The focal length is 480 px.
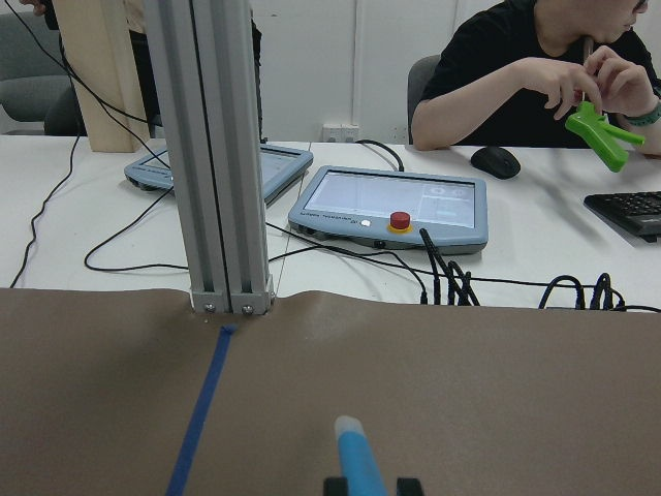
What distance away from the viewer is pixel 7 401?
341mm

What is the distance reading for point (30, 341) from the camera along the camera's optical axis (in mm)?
392

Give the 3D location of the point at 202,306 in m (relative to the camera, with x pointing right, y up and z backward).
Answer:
(-0.110, -0.052, -0.412)

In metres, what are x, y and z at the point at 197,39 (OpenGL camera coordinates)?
(-0.085, 0.133, -0.306)

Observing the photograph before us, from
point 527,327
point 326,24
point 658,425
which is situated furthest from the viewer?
point 326,24

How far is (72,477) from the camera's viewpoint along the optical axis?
0.961 feet

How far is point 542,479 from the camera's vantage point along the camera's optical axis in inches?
11.62

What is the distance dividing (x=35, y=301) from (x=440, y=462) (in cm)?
37.5

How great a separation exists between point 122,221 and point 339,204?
0.353 metres

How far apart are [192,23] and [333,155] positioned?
2.367ft

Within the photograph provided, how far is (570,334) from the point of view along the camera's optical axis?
15.92 inches

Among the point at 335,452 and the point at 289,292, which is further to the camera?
the point at 289,292

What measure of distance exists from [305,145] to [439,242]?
50.8cm

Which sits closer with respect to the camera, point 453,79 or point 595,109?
point 595,109

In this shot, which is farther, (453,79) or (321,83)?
(321,83)

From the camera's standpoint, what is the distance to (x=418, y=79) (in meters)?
1.283

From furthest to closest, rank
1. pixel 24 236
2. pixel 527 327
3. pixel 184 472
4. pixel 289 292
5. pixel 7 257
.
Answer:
1. pixel 24 236
2. pixel 7 257
3. pixel 289 292
4. pixel 527 327
5. pixel 184 472

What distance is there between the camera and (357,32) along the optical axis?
210.4 cm

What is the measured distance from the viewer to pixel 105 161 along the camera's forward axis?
3.212 feet

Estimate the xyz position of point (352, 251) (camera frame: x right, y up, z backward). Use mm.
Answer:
(32, -8, -697)

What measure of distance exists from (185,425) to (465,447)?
18.8 centimetres

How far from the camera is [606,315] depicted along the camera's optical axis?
425 millimetres

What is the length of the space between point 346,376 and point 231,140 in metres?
0.195
